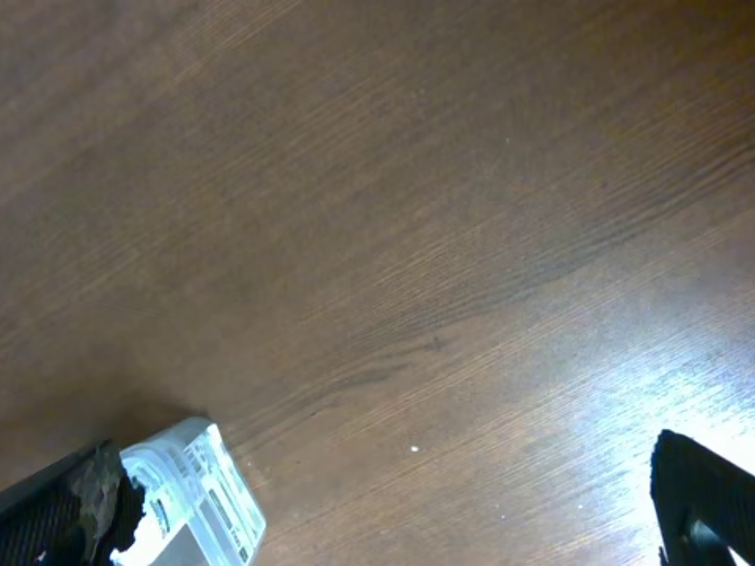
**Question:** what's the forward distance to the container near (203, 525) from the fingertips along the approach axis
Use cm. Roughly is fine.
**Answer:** 15

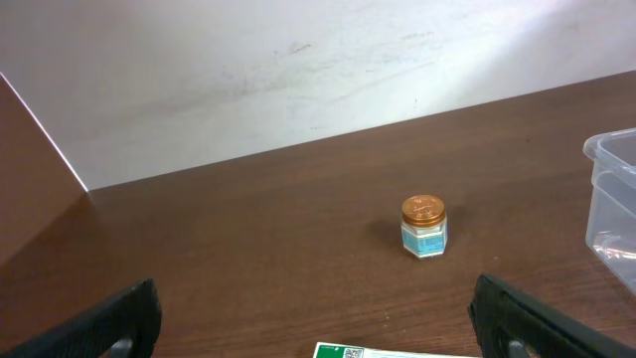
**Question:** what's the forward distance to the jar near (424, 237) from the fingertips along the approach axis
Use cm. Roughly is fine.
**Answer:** 18

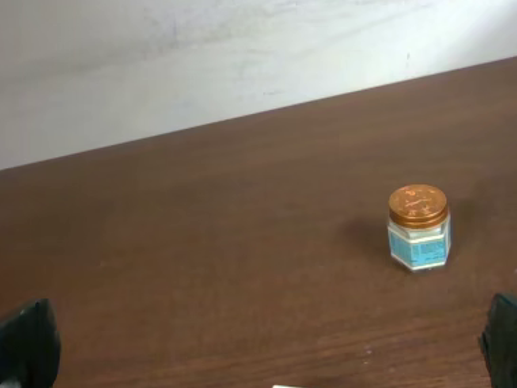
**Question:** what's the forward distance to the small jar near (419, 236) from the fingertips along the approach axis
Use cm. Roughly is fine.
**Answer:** 18

